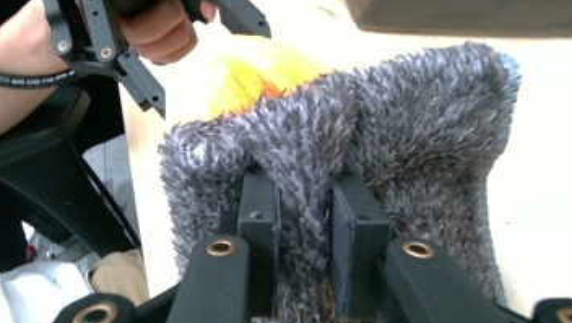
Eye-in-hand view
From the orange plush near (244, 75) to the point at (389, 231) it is 9 cm.
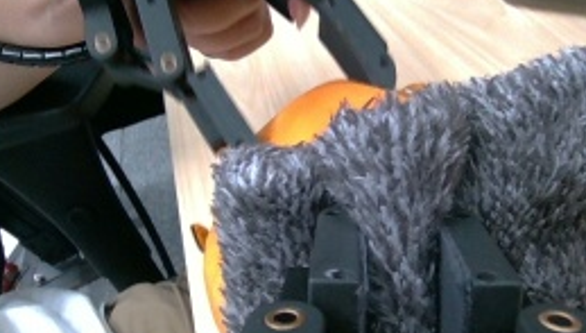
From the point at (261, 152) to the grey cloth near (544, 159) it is 5 cm.
